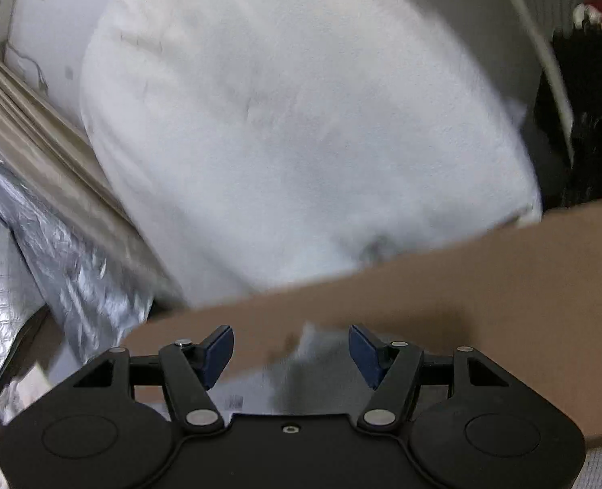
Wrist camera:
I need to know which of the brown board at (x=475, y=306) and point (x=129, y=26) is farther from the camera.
Point (x=129, y=26)
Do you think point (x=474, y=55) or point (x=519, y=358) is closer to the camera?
Point (x=519, y=358)
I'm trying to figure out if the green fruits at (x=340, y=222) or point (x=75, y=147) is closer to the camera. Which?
Green fruits not visible
